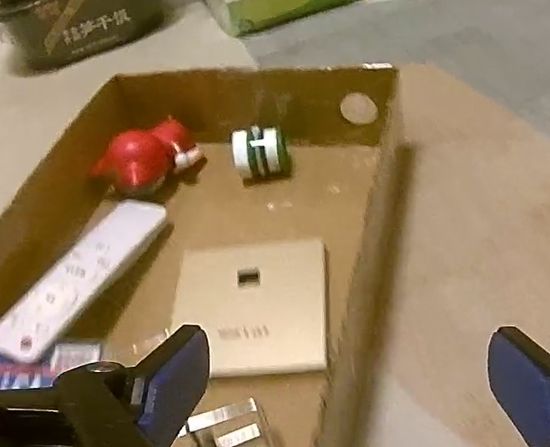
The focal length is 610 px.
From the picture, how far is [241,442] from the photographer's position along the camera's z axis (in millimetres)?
285

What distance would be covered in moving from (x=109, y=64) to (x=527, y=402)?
0.581 m

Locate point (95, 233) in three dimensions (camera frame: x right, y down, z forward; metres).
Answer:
(-0.112, 0.007, 0.380)

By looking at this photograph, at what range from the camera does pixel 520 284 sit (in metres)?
0.320

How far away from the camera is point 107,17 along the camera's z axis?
61.0 centimetres

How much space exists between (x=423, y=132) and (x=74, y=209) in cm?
24.8

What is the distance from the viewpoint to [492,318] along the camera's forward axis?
1.013 ft

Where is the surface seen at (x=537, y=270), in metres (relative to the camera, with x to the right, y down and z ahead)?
(0.144, 0.027, 0.323)

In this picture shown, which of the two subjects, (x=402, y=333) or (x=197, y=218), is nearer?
(x=402, y=333)

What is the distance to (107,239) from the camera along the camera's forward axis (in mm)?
374

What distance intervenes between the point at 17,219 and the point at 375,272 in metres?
0.212

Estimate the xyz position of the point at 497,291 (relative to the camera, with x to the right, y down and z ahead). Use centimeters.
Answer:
(11.9, 3.8, 32.0)

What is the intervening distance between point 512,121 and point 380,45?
0.159 metres

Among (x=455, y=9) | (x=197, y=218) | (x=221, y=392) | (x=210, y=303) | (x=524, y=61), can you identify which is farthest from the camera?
(x=455, y=9)

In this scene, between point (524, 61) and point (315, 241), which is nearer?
point (315, 241)

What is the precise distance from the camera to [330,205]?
391 millimetres

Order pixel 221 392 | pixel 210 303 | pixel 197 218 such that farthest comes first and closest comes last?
pixel 197 218, pixel 210 303, pixel 221 392

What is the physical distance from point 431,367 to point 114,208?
0.226 m

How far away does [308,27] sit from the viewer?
0.580m

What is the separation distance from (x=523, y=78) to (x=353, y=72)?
0.161 meters

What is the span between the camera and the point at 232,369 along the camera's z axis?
12.11 inches

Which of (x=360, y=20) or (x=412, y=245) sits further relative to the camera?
(x=360, y=20)

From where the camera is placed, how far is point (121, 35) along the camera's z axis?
628 millimetres
